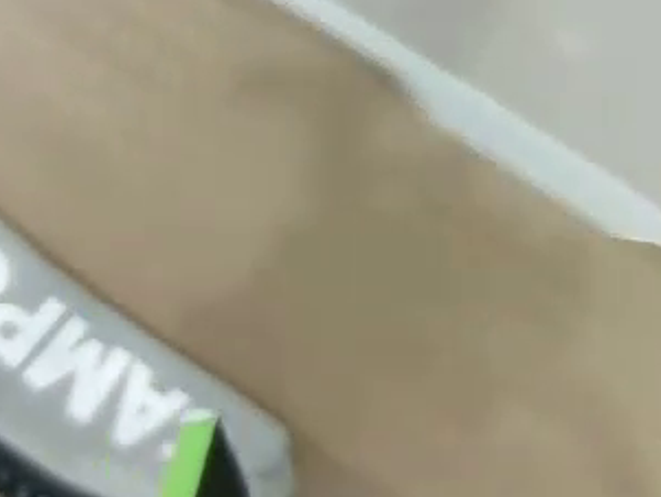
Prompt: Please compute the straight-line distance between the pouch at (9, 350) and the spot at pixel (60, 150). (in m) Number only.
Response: 0.086

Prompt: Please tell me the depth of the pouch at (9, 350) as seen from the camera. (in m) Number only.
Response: 0.255

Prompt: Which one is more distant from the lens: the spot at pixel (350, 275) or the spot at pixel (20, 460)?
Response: spot at pixel (350, 275)

